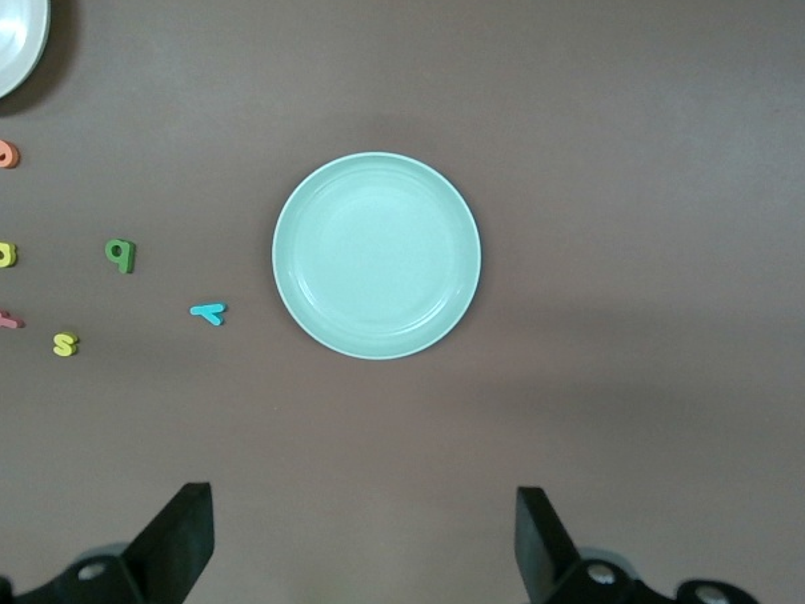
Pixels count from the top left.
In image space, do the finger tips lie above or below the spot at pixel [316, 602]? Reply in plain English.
In the shot, the finger tips are above the spot at pixel [316, 602].
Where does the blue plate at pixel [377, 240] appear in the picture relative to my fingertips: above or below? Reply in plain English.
The blue plate at pixel [377, 240] appears above the fingertips in the picture.
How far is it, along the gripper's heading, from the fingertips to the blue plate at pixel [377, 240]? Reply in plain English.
Depth-wise, along the approach, the blue plate at pixel [377, 240] lies in front of the fingers by 35.7 centimeters.
